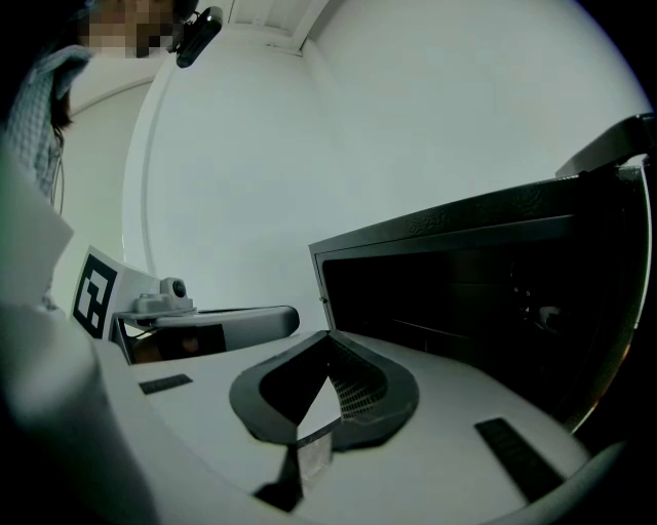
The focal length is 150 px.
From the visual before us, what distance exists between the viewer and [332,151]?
0.658 m

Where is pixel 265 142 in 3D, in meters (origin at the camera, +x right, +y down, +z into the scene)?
(-0.258, -0.474, 0.516)

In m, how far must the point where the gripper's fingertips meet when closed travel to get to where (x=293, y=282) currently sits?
0.448

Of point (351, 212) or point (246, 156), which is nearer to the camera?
point (246, 156)

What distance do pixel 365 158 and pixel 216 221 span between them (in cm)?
66.6

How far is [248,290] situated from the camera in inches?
18.36

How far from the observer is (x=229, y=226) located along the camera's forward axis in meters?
0.451

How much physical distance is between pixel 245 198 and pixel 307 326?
510 millimetres

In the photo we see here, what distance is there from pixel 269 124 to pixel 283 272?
0.641m

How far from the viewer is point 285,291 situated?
522mm

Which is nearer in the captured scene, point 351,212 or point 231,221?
point 231,221

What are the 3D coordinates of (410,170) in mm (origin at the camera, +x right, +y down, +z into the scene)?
(304, -329, 497)

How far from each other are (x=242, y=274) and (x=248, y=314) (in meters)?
0.423

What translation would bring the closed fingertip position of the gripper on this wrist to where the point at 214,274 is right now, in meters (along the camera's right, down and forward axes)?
(-0.354, -0.003, 0.314)

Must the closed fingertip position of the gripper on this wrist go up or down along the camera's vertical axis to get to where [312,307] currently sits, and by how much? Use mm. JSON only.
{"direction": "down", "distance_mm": 129}

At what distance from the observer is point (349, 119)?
0.621 metres

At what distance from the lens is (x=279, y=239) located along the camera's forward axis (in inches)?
20.69

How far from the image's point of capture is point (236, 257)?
0.456m

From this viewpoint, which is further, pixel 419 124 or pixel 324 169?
pixel 324 169

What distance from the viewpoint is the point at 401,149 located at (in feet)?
1.609

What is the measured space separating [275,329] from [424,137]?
26.63 inches

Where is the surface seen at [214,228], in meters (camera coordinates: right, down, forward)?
(-0.370, -0.098, 0.428)

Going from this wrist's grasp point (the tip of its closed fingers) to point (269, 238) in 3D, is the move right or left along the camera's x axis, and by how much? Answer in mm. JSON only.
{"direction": "left", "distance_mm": 197}

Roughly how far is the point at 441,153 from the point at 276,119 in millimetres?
689

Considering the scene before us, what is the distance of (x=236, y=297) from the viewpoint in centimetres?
44.7
